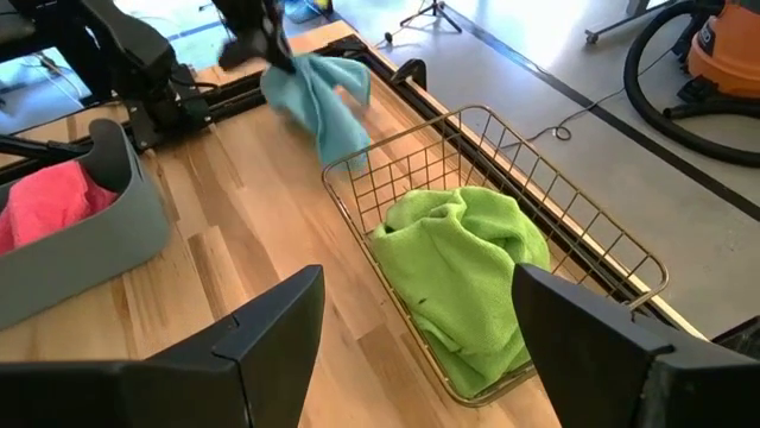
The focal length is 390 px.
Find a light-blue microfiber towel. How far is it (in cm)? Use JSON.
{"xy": [299, 93], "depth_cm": 56.4}
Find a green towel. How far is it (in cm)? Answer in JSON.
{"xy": [455, 237], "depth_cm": 35.9}
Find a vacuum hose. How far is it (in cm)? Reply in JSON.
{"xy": [738, 156], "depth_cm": 165.4}
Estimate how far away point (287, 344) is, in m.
0.08
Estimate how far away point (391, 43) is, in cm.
243.5
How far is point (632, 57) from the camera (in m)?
1.94
